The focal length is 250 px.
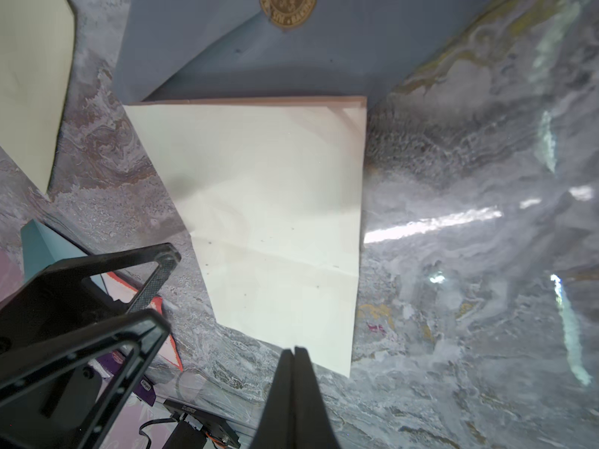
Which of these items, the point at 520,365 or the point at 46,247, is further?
the point at 46,247

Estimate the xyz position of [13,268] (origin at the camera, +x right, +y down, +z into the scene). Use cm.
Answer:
(-62.8, 9.1, 53.2)

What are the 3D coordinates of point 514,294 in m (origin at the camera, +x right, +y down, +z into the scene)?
(0.099, 0.030, 0.120)

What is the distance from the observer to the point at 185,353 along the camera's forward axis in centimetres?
34.2

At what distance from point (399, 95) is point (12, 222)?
1.804ft

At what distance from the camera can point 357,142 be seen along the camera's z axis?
10.9cm

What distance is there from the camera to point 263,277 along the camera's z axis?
0.188m

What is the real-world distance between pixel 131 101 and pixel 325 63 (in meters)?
0.128

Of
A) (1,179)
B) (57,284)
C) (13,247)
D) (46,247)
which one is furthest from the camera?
(13,247)

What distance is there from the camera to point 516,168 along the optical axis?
9.6cm

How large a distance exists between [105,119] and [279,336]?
20.6 cm

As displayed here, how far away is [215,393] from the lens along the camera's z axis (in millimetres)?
377

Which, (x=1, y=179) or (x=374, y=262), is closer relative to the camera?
(x=374, y=262)

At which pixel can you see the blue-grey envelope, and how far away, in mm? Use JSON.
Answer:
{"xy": [243, 58], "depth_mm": 114}

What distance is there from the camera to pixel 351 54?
0.097m

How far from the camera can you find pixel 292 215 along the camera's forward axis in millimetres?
145

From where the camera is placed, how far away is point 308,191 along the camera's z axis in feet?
0.432

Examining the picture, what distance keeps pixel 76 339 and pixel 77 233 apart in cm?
26.0
